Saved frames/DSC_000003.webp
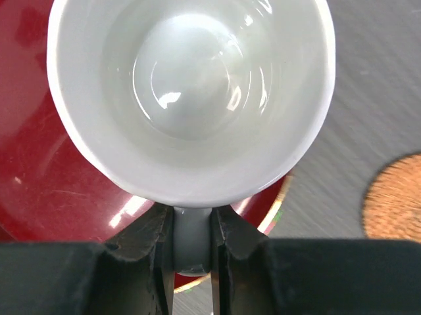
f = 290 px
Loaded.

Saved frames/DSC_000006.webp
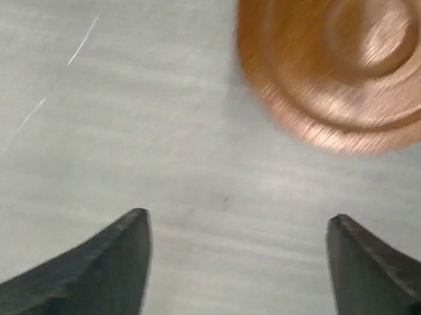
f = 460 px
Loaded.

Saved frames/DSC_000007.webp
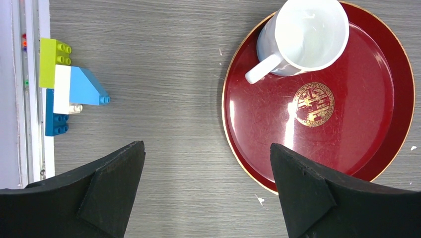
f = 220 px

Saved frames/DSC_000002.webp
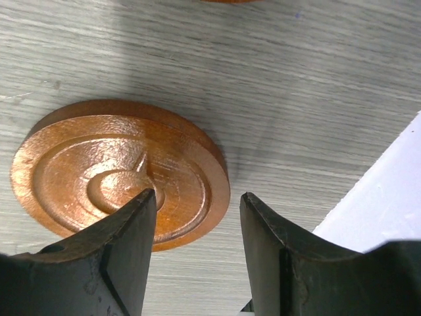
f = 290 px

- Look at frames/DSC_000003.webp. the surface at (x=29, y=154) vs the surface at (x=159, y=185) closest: the surface at (x=159, y=185)
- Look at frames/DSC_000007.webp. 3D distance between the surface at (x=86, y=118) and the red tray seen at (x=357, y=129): 429 mm
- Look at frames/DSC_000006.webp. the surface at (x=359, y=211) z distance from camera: 229 mm
